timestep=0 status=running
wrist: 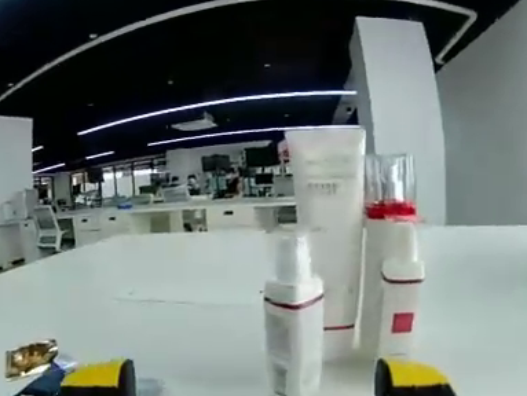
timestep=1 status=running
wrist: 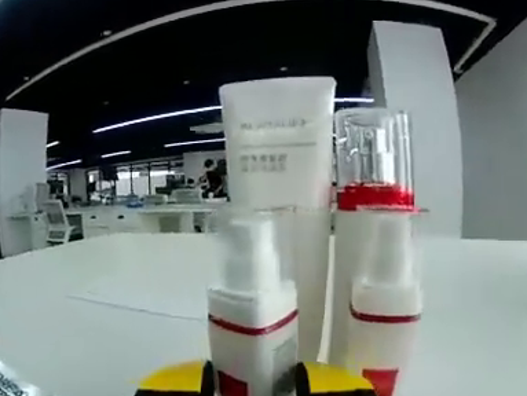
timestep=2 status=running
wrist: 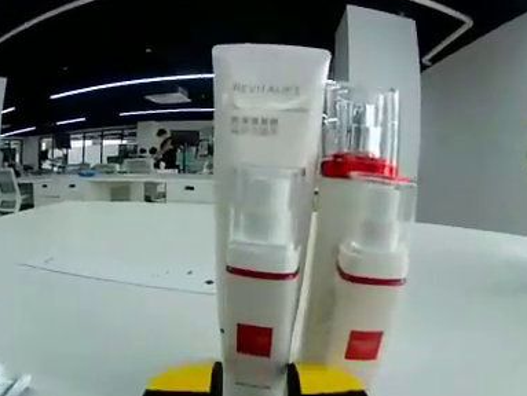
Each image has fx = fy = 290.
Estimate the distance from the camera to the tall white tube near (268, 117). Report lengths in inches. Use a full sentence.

The tall white tube near (268, 117) appears at a camera distance of 5.2 inches.

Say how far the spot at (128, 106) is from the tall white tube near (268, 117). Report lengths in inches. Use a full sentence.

Going straight from the spot at (128, 106) to the tall white tube near (268, 117) covers 200.8 inches.

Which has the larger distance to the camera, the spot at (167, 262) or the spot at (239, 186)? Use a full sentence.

Checking the spot at (167, 262) against the spot at (239, 186), the farther from the camera turns out to be the spot at (167, 262).

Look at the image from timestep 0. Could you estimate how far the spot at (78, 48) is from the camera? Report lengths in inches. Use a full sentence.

Along the camera's viewing axis, the spot at (78, 48) is 97.7 inches out.

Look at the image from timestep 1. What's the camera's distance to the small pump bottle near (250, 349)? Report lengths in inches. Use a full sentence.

Looking through the camera, the small pump bottle near (250, 349) is about 3.4 inches away.

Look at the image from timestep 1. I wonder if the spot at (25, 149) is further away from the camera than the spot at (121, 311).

Yes

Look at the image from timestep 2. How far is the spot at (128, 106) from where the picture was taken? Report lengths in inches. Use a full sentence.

The spot at (128, 106) has a depth from the camera of 173.8 inches.

